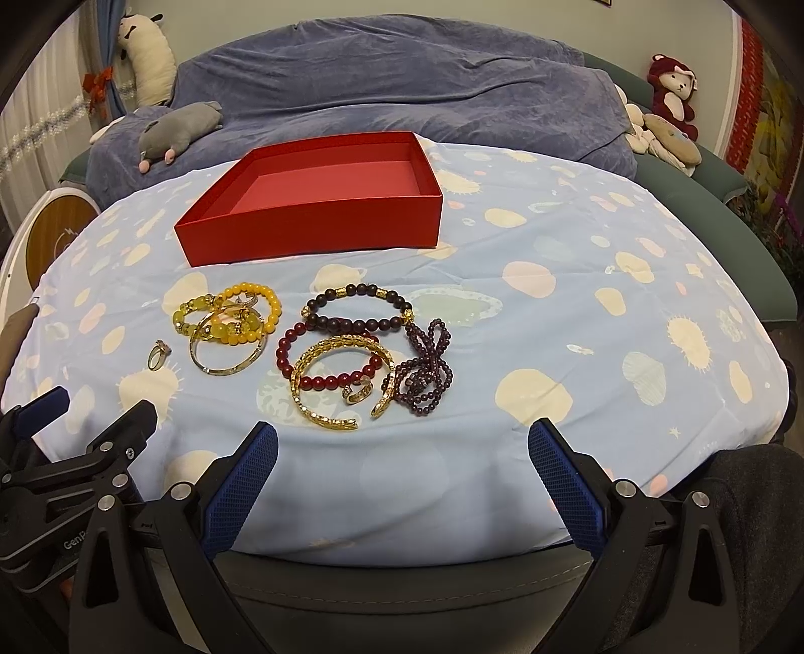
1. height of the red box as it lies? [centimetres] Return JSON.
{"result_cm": 5}
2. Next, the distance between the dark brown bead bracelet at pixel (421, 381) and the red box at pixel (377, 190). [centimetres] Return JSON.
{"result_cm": 26}
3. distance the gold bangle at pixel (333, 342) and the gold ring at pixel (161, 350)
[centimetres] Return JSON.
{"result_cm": 15}
